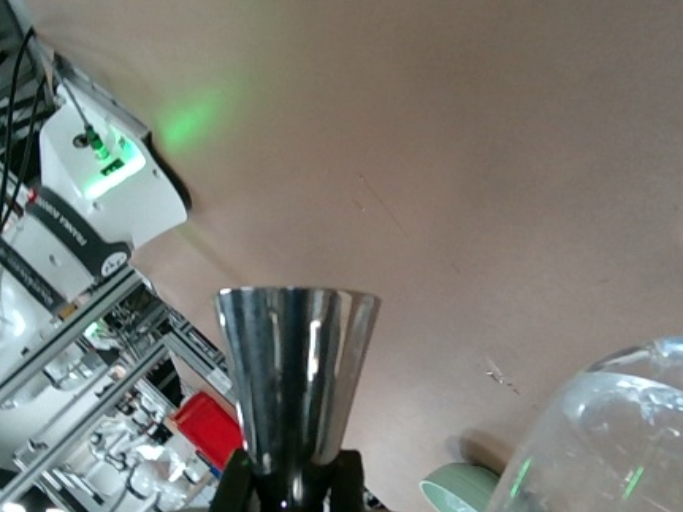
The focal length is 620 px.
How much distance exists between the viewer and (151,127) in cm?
68.3

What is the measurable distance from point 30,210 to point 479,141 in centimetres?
55.7

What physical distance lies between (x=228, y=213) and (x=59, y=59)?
28.2 centimetres

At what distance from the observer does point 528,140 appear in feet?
1.030

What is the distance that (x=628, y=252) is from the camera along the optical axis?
0.319 meters

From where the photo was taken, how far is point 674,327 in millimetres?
334

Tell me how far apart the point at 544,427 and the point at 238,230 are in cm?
57.7

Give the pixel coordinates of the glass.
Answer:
[677,462]

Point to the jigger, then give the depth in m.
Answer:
(297, 366), 0.140 m

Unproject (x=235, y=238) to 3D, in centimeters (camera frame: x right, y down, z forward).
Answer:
(-13.0, -2.1, 74.9)

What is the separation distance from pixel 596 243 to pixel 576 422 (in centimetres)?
17.6

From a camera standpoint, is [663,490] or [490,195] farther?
[490,195]

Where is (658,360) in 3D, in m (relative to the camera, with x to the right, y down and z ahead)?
(0.092, 0.030, 0.177)

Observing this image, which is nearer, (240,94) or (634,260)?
(634,260)

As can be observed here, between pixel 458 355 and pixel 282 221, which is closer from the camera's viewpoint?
pixel 458 355

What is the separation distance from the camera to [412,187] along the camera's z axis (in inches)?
16.30

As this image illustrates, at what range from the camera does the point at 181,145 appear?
0.655 m

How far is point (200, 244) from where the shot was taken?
882mm

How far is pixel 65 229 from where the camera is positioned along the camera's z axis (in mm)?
687
